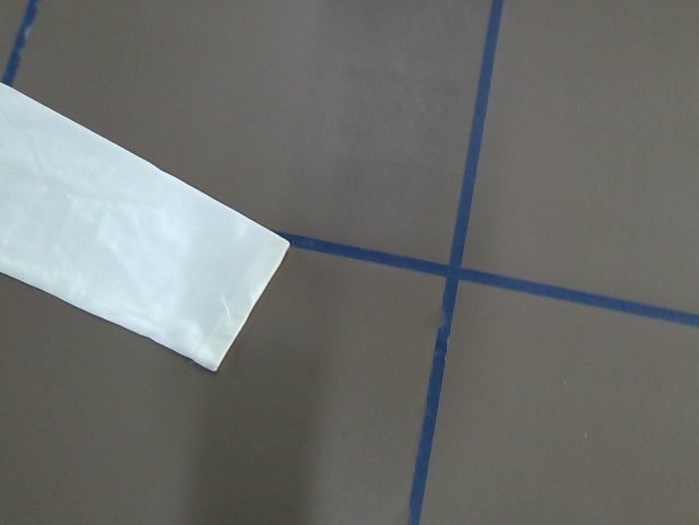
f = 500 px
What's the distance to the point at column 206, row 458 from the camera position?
37.9cm.

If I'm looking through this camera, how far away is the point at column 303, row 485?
37.7cm.

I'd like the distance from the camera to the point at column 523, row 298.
40.2cm.

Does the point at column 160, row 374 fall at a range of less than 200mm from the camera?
No.

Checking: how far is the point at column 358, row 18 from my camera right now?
44.2cm.

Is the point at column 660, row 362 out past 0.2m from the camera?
Yes.

